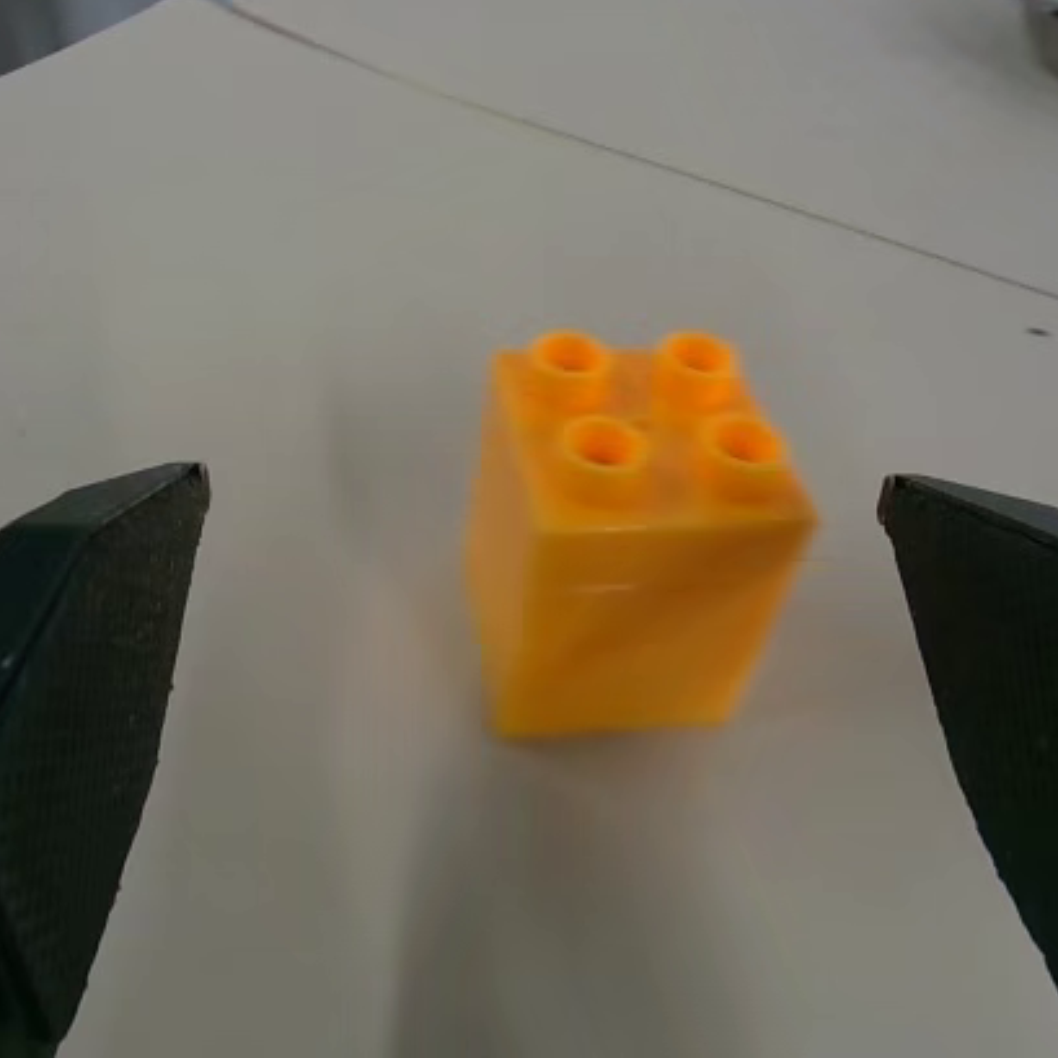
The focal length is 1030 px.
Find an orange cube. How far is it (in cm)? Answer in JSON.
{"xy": [640, 508], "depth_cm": 11.8}
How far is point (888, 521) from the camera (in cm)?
10.6
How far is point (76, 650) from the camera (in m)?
0.070
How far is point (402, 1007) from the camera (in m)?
0.103
